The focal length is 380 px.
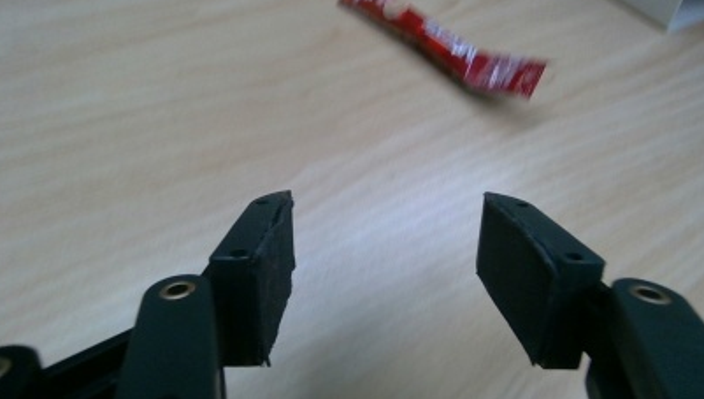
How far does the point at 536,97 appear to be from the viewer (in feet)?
0.682

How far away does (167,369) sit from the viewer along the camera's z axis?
5.1cm

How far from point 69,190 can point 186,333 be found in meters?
0.147

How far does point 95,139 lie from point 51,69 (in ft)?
0.222

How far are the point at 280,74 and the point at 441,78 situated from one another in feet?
0.297

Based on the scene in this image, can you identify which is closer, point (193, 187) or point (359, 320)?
point (359, 320)

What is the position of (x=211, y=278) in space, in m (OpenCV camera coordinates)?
(-0.026, 0.015, 0.070)

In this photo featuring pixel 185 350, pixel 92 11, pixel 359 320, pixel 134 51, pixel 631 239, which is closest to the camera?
pixel 185 350

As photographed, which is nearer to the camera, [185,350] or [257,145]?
[185,350]

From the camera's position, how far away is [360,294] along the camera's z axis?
142 millimetres

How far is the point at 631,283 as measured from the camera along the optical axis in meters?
0.067

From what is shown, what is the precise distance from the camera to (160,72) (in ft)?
0.690

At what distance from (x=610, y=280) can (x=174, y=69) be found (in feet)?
0.769

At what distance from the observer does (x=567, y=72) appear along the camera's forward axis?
22.1 cm

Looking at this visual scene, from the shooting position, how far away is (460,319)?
0.453ft

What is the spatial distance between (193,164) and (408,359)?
124 millimetres

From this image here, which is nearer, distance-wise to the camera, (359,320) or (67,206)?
(359,320)

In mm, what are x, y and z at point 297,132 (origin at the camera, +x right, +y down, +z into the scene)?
(-27, -33, 187)

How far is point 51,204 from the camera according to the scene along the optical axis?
0.523ft

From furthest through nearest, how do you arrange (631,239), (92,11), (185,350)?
(92,11) > (631,239) > (185,350)

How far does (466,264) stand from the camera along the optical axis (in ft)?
0.493

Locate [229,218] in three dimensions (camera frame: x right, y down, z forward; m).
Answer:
(-0.051, 0.008, 0.159)
